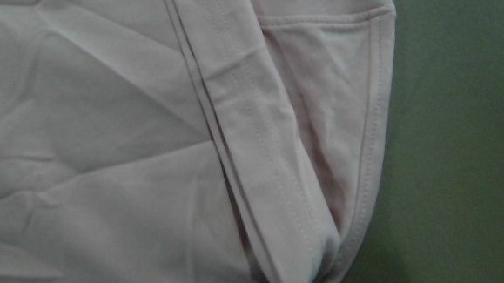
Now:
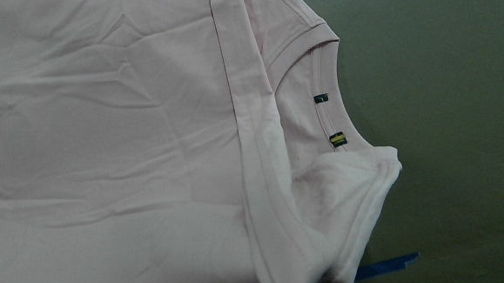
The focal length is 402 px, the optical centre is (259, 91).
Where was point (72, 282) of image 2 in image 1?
out of view
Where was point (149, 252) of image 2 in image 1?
out of view
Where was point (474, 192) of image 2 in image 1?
out of view
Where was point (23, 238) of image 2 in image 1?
out of view
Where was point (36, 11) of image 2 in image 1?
out of view
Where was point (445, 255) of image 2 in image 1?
out of view
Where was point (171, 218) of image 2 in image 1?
out of view
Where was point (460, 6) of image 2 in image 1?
out of view
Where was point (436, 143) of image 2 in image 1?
out of view
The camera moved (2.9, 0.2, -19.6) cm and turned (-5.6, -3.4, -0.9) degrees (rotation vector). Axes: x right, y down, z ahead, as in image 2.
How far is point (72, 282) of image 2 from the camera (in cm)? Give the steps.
In image 1: out of view, so can't triangulate
Estimated depth ≈ 33.0 cm
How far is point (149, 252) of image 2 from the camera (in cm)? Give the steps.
In image 1: out of view, so can't triangulate
Estimated depth ≈ 32.7 cm
